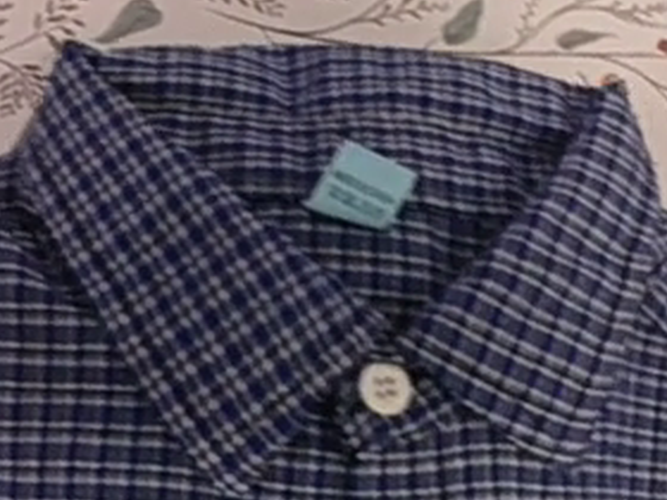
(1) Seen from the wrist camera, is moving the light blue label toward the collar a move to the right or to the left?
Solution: left
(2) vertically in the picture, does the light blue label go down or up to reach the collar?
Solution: down
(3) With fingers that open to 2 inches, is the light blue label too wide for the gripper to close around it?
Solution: no
